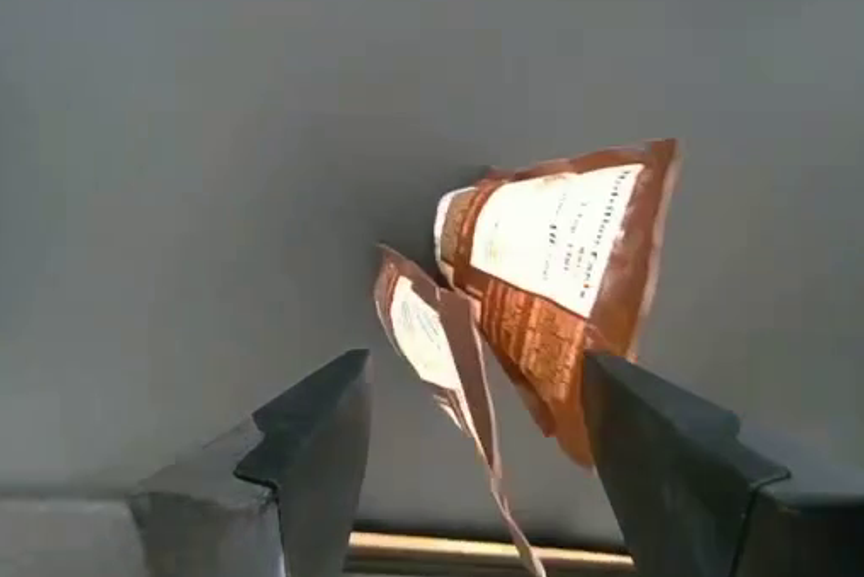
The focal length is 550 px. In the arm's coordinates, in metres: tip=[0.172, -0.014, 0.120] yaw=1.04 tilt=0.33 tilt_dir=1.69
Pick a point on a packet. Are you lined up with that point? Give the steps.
Packet: at (550, 230)
Spot straight below the gripper: (377, 293)
Gap right in the image ≈ 0.036 m
Gap up in the image ≈ 0.027 m
Image right, in the arm's axes = (cos(yaw), sin(yaw)) = (cos(1.04), sin(1.04)) = (0.506, 0.862)
Image up, in the arm's axes = (-sin(yaw), cos(yaw)) = (-0.862, 0.506)
Move = gap right × image right + gap up × image up = 0.036 × (0.506, 0.862) + 0.027 × (-0.862, 0.506) = (-0.005, 0.045) m
Target = tip + move = (0.172, -0.014) + (-0.005, 0.045) = (0.167, 0.031) m
Length of the move = √((-0.005)² + 0.045²) = 0.045 m
Lined up (within 0.02 m)? 0.045 ≥ 0.02, so no
